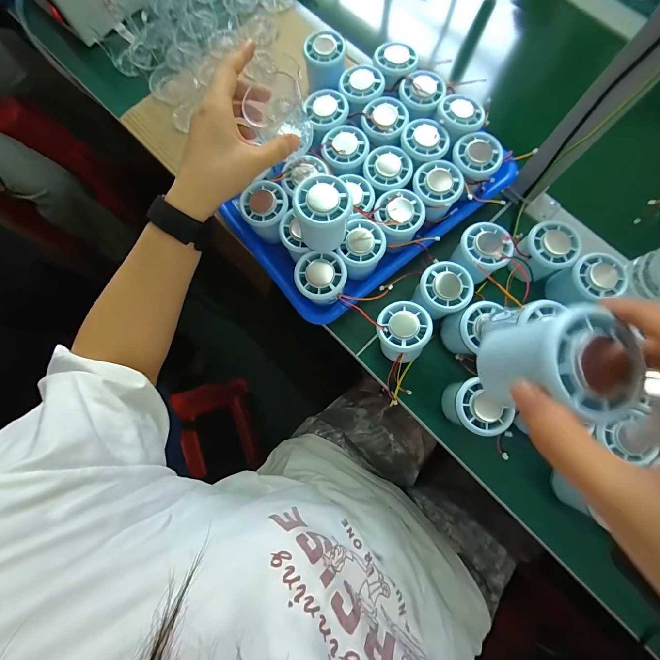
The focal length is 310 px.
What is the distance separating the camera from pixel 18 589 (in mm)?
148

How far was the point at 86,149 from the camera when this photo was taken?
97.5cm

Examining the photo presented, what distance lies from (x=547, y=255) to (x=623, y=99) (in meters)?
0.139

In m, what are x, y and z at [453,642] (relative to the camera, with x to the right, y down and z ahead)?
(0.149, 0.377, 0.369)

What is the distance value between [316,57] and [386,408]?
52.3 cm

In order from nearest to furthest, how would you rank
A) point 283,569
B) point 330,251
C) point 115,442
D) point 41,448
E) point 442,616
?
point 41,448, point 283,569, point 115,442, point 330,251, point 442,616

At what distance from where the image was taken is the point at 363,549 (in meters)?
0.350

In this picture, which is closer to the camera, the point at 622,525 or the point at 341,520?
the point at 622,525

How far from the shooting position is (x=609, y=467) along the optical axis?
122 mm

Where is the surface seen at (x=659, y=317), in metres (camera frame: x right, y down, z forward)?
(0.142, -0.005, 0.132)

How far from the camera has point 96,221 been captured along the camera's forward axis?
829 mm

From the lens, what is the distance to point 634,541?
0.112m

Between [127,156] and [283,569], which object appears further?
[127,156]

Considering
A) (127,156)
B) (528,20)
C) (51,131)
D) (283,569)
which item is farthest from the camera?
(127,156)

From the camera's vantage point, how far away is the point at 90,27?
1.456 feet

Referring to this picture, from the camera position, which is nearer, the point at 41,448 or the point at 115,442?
the point at 41,448

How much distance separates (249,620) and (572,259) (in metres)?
0.438

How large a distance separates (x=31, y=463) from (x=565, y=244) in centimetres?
50.6

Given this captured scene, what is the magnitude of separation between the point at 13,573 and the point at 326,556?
0.214 metres

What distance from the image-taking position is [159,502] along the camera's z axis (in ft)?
0.827

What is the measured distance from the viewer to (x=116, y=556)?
18.8 centimetres

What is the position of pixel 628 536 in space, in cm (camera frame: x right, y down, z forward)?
(11.1, 7.7, 11.4)

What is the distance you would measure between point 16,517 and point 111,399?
102 mm
